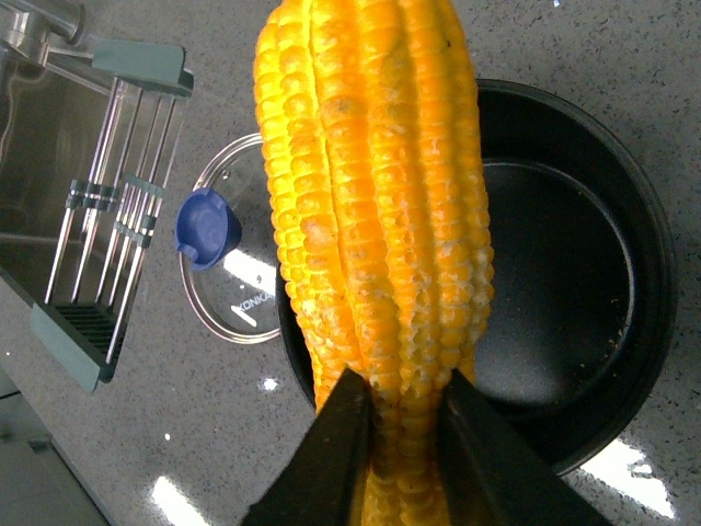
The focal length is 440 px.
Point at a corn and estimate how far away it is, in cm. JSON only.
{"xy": [378, 219], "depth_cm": 8.5}
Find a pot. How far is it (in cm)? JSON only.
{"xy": [570, 306], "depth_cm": 22.0}
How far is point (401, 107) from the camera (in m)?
0.083
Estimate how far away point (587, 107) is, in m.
0.226
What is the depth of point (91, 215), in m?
0.562
